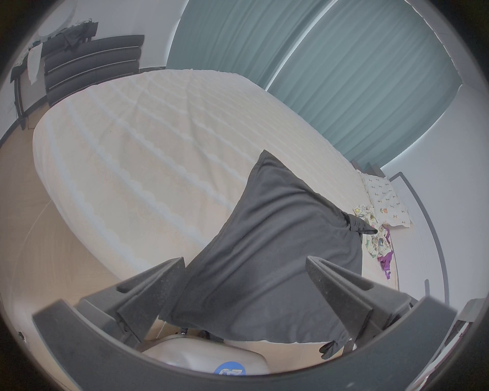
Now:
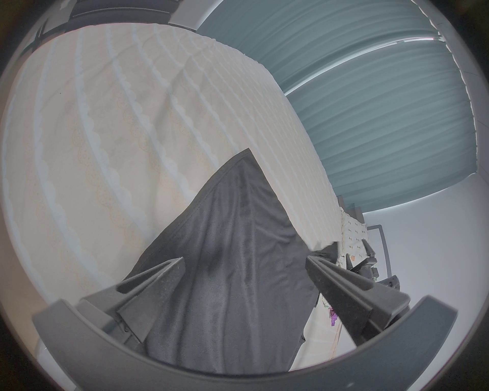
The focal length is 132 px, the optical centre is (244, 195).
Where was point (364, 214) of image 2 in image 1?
[381, 168]
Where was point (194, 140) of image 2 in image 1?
[220, 141]
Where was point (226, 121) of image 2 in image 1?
[233, 125]
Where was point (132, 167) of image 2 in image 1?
[191, 162]
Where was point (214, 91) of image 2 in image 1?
[216, 107]
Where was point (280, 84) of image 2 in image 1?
[258, 82]
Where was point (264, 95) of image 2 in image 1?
[250, 97]
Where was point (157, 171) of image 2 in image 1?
[207, 161]
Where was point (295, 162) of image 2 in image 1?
[296, 139]
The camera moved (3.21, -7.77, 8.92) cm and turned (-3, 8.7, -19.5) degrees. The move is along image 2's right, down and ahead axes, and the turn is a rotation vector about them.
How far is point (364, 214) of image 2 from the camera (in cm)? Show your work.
In image 1: (381, 168)
Lens distortion: too large to triangulate
Estimated depth ~ 141.5 cm
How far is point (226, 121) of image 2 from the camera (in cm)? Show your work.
In image 1: (233, 125)
Lens distortion: too large to triangulate
Estimated depth ~ 28.1 cm
